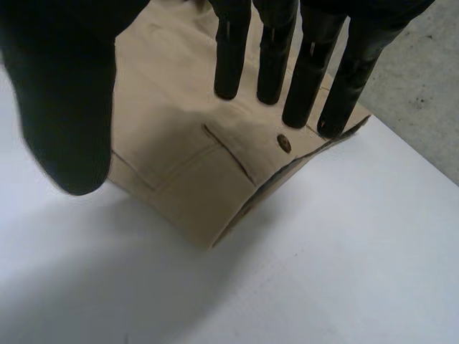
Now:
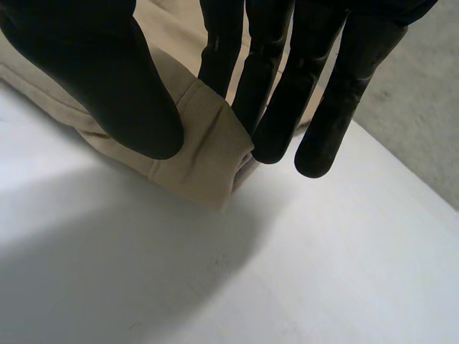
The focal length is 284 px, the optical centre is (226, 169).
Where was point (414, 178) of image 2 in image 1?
[453, 187]
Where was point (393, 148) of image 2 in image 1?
[430, 156]
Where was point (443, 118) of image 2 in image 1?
out of view
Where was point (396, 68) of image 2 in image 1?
[434, 75]
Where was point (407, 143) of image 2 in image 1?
[446, 151]
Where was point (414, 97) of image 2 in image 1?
[454, 104]
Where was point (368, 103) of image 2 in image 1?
[403, 110]
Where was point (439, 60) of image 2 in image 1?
out of view
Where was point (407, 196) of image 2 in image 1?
[444, 206]
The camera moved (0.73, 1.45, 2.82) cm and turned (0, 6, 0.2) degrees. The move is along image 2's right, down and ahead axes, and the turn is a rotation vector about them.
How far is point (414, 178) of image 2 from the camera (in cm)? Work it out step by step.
Same point in image 1: (453, 187)
Lens distortion: small
With the camera's turn undone = (453, 187) rotated by (0, -6, -0.2) degrees = (408, 185)
Parallax in y = 185 - 178 = 7 px, too small to triangulate
Depth ~ 52.7 cm
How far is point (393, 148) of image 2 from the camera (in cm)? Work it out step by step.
Same point in image 1: (430, 156)
Lens distortion: small
With the camera's turn undone = (430, 156) rotated by (0, -6, -0.2) degrees = (388, 156)
Parallax in y = 156 - 148 = 8 px, too small to triangulate
Depth ~ 57.9 cm
